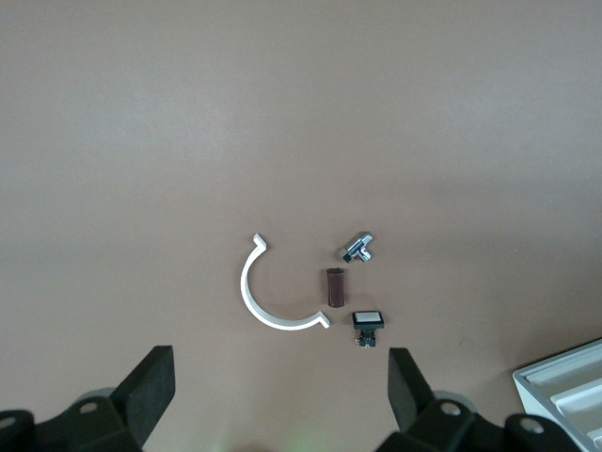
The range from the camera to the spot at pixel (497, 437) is 9.9 centimeters.
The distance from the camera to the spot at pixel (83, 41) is 55.2 centimeters.
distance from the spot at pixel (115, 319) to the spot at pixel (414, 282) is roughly 53.7 centimeters
